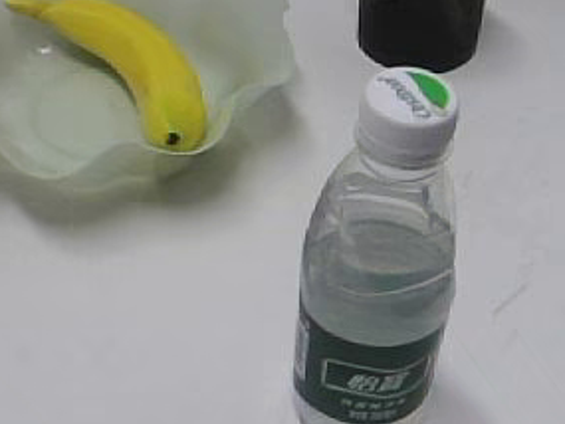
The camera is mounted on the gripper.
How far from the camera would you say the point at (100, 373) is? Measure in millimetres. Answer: 431 mm
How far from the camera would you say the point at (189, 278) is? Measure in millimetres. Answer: 472 mm
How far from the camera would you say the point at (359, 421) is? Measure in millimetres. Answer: 380 mm
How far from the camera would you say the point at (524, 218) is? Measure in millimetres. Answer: 507 mm
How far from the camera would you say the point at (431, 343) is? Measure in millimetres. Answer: 356 mm
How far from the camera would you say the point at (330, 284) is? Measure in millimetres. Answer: 338 mm
